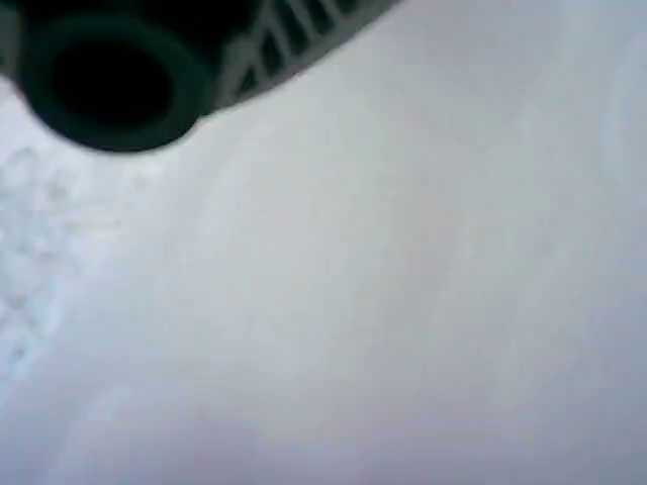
Kindly provide the distance between point (248, 135) and point (523, 61). Give it in cm. Just the number. -> 12.0
Kindly provide the distance between point (464, 366) and point (194, 203). Give it in cm. Just the number. -> 15.6
Kindly provide the distance between point (426, 167) and point (596, 270). Give it in cm. Just the number. -> 9.9
Report the depth value at point (426, 167). Give it in cm. Just the number. -> 20.4
For my depth test, please say which of point (248, 135) and point (464, 366) is the farther object. -> point (464, 366)
depth of point (396, 141)
Give it in cm. Just the number. -> 20.1
From where this photo was taken, how far away is point (523, 61)? Give it in cm. Just the number. -> 19.1
